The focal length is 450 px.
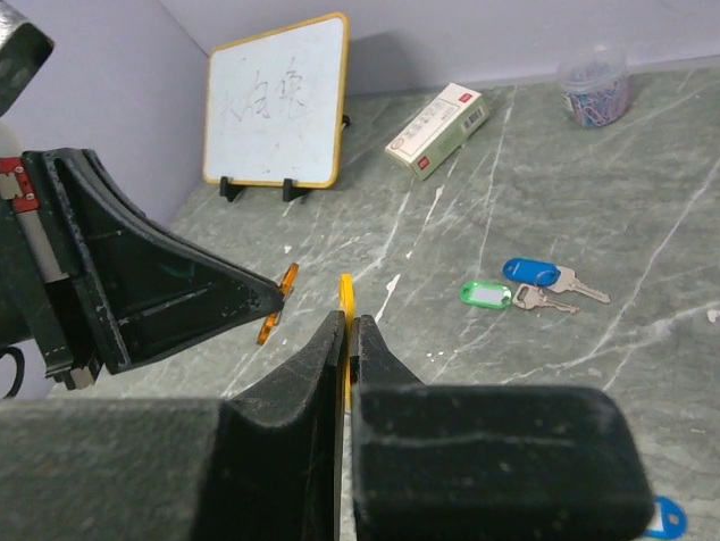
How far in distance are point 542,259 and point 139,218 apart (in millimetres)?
316

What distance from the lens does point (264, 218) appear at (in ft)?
2.100

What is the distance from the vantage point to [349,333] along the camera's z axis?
12.8 cm

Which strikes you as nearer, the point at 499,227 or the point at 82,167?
the point at 82,167

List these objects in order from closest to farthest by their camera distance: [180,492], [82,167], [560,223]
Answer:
1. [180,492]
2. [82,167]
3. [560,223]

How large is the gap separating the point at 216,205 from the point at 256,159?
13.3 centimetres

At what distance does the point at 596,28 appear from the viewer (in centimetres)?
45.2

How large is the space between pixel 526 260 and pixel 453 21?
321 millimetres

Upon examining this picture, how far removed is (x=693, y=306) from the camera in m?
0.307

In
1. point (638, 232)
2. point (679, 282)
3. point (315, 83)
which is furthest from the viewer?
point (315, 83)

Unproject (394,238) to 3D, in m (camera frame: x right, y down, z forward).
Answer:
(0.038, -0.035, 0.491)

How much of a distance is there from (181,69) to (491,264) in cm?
66.9

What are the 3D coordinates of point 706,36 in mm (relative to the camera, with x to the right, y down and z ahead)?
(330, -222, 412)

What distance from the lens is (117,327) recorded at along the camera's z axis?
20.0 cm

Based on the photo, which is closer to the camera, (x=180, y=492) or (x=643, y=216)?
(x=180, y=492)

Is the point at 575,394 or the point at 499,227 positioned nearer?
the point at 575,394

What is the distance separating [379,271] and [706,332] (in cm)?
28.4

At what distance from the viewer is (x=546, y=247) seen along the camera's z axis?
390 millimetres

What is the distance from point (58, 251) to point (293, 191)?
1.404 ft

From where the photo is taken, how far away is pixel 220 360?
528mm

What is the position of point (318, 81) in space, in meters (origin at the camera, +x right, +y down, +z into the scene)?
(-0.052, -0.240, 0.564)

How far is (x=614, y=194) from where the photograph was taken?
0.383 meters

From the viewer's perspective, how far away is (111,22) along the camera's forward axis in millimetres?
692
